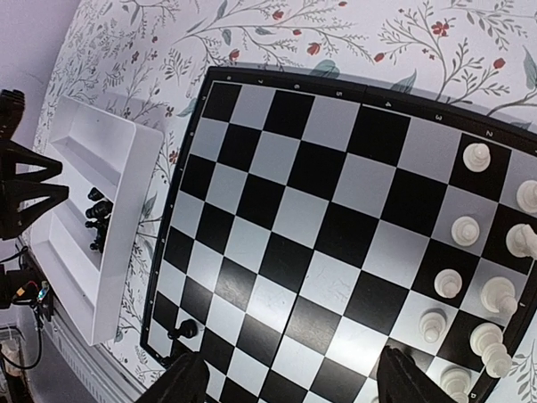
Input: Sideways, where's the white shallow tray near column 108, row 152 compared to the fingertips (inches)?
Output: 8.7 left
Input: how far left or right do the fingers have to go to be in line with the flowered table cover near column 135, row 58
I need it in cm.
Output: 19.0 left
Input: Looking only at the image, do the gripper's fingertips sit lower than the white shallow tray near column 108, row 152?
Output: yes
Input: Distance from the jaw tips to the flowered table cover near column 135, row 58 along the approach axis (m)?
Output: 0.310
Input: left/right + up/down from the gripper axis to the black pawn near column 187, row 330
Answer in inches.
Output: 3.2 left and 3.8 down
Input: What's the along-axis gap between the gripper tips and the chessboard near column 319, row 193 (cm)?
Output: 11.2
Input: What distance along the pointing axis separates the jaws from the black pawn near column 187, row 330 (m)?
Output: 0.103
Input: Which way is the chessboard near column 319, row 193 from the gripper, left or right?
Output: right
